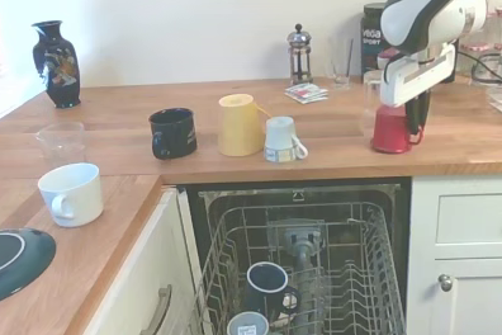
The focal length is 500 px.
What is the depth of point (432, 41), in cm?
79.6
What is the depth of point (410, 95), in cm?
95.5
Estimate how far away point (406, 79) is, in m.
0.94
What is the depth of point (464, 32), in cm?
81.8
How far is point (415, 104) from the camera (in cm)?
99.0
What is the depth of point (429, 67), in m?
0.97
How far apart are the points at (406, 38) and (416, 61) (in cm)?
16.4
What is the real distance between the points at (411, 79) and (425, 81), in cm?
4.7
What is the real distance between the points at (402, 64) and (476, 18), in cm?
15.8
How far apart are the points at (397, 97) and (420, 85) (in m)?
0.07
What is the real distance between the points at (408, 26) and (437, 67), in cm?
25.2
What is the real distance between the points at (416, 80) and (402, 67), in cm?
5.7
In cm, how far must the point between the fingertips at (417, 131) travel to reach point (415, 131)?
1.5
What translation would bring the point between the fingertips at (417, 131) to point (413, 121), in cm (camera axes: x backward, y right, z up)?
2.7, -1.5, 2.0
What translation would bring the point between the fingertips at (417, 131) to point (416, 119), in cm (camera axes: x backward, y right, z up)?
3.5, -1.2, 2.3
